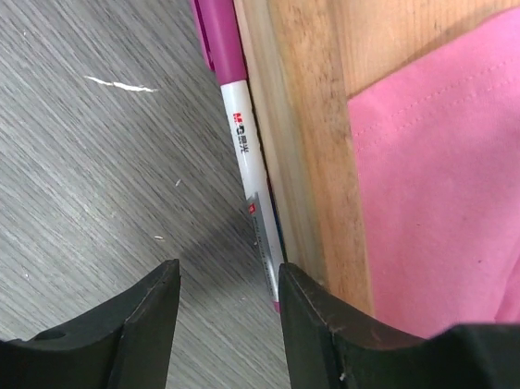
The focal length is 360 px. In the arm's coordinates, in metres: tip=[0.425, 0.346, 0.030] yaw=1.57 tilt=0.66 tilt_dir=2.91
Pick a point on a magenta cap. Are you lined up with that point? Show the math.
Magenta cap: at (215, 16)
Going straight down, the gripper lands at: (224, 260)
Offset right in the image ≈ -0.004 m
Offset up in the image ≈ 0.093 m
Image right, in the arm's axes = (cos(yaw), sin(yaw)) = (cos(1.57), sin(1.57)) = (0.001, 1.000)
Image up, in the arm's axes = (-sin(yaw), cos(yaw)) = (-1.000, 0.001)
Move = offset right × image right + offset up × image up = -0.004 × (0.001, 1.000) + 0.093 × (-1.000, 0.001) = (-0.093, -0.004) m
Goal = tip + move = (0.425, 0.346) + (-0.093, -0.004) = (0.332, 0.342) m
Length of the move = √((-0.093)² + (-0.004)²) = 0.093 m
Lined up (within 0.02 m)? 0.093 ≥ 0.02, so no
